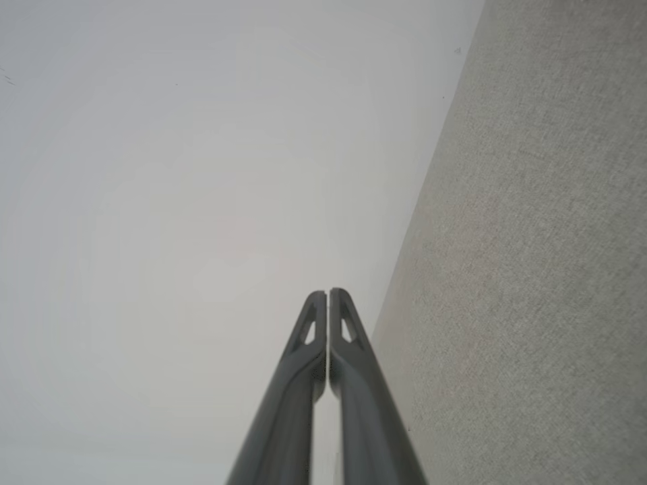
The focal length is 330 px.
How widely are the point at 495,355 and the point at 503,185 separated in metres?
0.12

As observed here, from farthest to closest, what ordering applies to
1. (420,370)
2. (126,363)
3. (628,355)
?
1. (126,363)
2. (420,370)
3. (628,355)

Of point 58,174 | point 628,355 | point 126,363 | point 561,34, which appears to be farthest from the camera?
point 126,363

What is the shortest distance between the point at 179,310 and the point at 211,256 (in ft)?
0.49

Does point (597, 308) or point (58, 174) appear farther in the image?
point (58, 174)

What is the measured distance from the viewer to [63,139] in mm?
500

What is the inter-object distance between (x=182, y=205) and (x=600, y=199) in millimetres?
554

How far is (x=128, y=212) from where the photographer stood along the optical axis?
561 millimetres

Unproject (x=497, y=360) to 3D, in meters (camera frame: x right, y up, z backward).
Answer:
(0.111, -0.076, -0.213)

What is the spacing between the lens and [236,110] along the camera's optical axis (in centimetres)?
51.3

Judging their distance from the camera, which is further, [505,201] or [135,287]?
[135,287]

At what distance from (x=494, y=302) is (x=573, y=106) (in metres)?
0.12

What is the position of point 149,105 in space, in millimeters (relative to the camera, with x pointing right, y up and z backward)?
(-262, 207, -496)

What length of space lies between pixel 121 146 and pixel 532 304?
57.5cm

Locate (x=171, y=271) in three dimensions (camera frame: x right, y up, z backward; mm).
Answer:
(-281, -53, -614)

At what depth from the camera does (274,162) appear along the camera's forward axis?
549mm

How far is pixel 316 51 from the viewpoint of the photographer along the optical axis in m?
0.49

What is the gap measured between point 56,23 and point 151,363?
0.62 metres

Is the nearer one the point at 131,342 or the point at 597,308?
the point at 597,308

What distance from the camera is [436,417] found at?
10.86 inches

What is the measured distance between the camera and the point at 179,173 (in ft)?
1.78

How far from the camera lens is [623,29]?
0.513ft

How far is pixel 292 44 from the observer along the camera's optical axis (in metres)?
0.49
